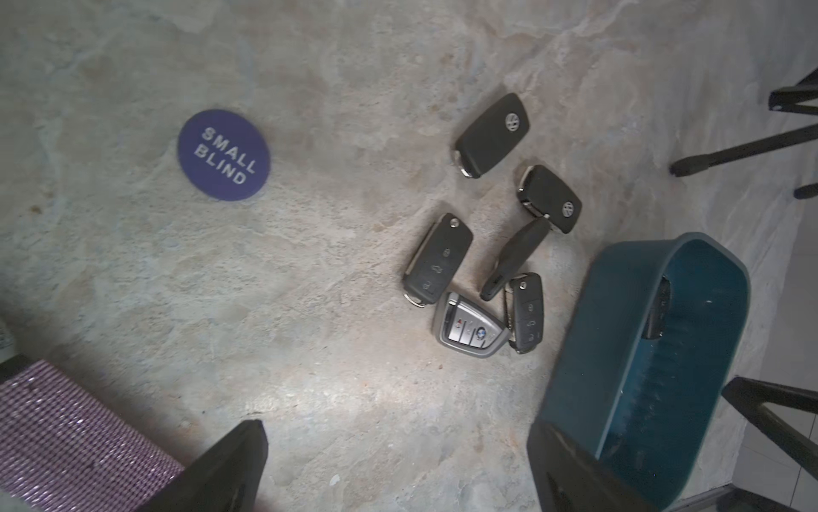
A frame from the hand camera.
the car key at [492, 135] alignment move from the gripper's centerline: 6.9 cm right / 7.3 cm up
the silver key fob at [470, 331] lateral displacement from the jaws: 5.7 cm right
